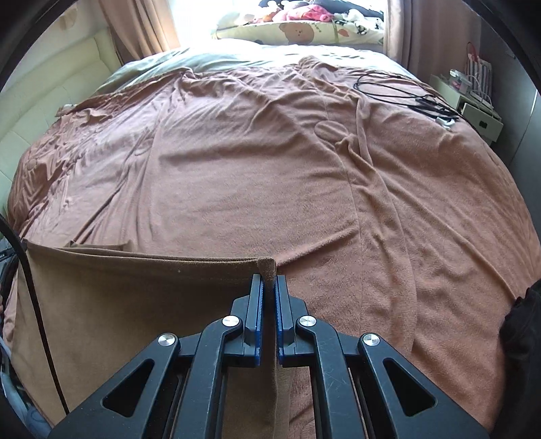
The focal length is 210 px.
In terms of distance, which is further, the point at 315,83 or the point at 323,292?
the point at 315,83

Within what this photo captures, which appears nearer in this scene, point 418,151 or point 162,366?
point 162,366

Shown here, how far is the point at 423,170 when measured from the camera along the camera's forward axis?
23.1 centimetres

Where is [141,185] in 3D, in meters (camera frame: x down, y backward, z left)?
(-0.071, -0.281, 0.198)

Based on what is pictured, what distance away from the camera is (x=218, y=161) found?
0.282 meters

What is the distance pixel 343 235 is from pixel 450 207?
0.517 ft

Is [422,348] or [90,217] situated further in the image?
[90,217]

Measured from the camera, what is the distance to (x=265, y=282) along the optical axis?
0.394 ft

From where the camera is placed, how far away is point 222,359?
6.1cm

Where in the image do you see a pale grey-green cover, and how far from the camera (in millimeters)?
[151,65], 630 millimeters

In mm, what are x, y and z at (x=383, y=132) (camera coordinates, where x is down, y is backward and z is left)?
(-144, -260, -163)

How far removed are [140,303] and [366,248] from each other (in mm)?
213

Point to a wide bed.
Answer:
[84, 110]

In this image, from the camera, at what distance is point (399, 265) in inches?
6.54

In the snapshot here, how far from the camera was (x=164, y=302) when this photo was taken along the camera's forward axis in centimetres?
15.8

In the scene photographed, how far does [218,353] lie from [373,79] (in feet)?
2.067

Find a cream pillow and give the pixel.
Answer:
(286,31)

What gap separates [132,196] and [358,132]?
345 millimetres

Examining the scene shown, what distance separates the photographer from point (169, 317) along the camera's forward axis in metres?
0.156

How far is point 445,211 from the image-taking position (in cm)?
19.4
